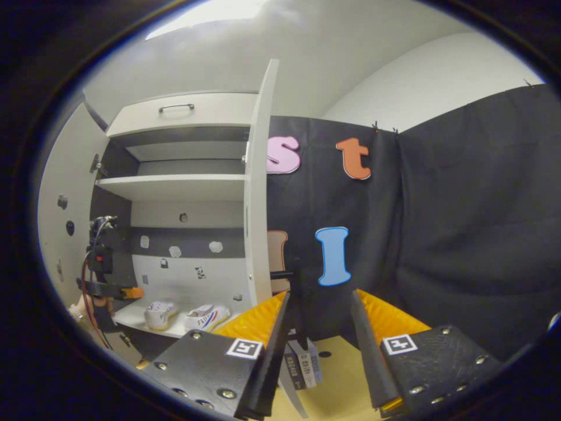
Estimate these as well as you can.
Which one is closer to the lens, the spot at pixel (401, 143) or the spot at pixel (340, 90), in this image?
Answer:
spot at pixel (401, 143)
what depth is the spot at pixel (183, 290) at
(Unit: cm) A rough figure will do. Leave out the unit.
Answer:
62
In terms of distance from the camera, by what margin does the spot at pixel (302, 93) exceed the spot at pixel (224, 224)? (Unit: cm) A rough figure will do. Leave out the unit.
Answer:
118
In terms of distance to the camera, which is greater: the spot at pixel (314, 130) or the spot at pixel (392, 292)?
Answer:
spot at pixel (314, 130)
